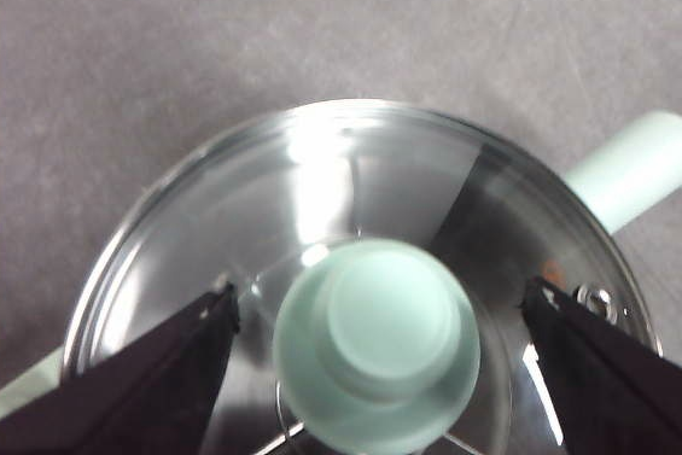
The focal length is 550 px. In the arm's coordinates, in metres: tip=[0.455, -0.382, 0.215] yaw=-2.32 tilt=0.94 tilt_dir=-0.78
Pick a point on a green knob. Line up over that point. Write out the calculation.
Green knob: at (376, 339)
Where the gripper would land: (386, 297)
Error right in the image ≈ -0.002 m
Error up in the image ≈ -0.011 m
Image right, in the arm's axes = (cos(yaw), sin(yaw)) = (cos(-2.32), sin(-2.32)) = (-0.681, -0.732)
Image up, in the arm's axes = (-sin(yaw), cos(yaw)) = (0.732, -0.681)
Move = error right × image right + error up × image up = -0.002 × (-0.681, -0.732) + (-0.011) × (0.732, -0.681) = (-0.007, 0.009) m
Target = tip + move = (0.455, -0.382) + (-0.007, 0.009) = (0.448, -0.373) m
Distance to move = √((-0.007)² + 0.009²) = 0.011 m
Already lined up (within 0.02 m)? 0.011 < 0.02, so yes
